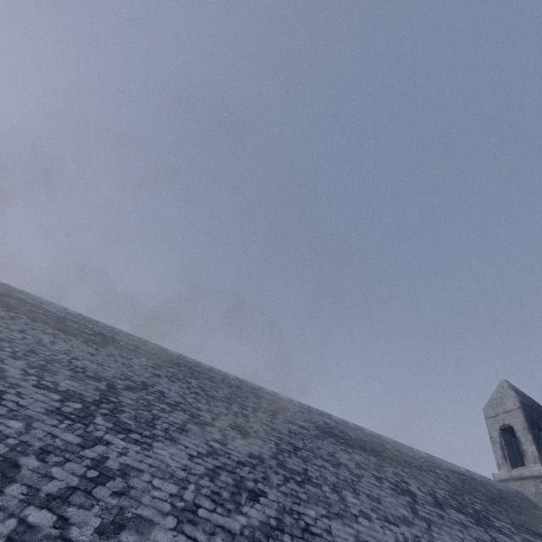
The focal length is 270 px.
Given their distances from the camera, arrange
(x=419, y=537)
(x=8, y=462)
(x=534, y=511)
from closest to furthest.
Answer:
(x=8, y=462), (x=419, y=537), (x=534, y=511)

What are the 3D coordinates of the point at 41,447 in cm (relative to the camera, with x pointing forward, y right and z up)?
(396, -334, -258)

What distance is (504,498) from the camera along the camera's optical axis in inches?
311

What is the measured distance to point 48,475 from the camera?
3.59 m

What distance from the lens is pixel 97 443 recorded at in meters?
4.41

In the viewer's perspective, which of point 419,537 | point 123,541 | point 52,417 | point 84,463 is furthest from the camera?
point 419,537

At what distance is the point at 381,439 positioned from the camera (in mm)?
8719

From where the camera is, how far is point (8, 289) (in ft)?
29.8

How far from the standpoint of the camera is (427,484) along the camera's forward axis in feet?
23.1

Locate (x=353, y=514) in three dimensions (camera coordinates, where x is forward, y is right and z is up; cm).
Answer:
(498, 152, -448)

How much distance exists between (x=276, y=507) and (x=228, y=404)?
10.3ft

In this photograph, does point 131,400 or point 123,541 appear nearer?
point 123,541

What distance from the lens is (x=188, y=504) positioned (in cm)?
395

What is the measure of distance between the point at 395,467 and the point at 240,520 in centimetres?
529

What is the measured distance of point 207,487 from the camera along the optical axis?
171 inches

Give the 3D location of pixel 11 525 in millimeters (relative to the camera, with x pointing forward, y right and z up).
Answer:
(2934, -2810, -2755)

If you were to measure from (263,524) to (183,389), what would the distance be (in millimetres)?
3928

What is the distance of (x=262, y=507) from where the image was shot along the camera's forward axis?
4375 mm

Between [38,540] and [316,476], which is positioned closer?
[38,540]

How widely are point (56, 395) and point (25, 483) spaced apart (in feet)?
6.82

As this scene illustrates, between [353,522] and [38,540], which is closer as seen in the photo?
[38,540]

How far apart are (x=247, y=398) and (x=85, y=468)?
4.78m

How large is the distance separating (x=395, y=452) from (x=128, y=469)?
7.63 m
